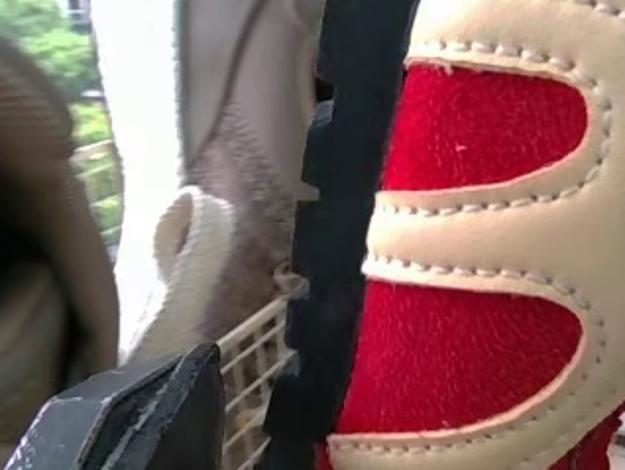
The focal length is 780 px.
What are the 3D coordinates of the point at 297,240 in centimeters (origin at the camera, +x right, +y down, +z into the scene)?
(-0.1, 0.1, 10.1)

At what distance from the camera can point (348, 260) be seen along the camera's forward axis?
0.096 m

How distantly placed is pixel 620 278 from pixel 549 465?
0.025m

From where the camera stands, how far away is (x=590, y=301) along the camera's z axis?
3.07 inches

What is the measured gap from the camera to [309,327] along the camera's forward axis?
101mm

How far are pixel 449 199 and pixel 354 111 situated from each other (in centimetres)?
1.9

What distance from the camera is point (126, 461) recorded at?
0.228 ft

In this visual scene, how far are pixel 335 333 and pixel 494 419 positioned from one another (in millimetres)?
24

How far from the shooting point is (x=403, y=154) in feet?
0.285

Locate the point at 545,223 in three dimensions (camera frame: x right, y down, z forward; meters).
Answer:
(0.024, -0.001, 0.078)

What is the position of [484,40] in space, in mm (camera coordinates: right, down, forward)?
(17, -19, 78)

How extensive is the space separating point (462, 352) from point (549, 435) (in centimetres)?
1.4

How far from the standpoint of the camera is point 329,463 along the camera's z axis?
0.098 meters

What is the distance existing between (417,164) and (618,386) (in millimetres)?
33

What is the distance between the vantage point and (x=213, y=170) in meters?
0.230

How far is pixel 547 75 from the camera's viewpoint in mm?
76

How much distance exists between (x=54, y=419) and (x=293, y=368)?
0.037m

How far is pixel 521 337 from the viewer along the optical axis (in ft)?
0.267
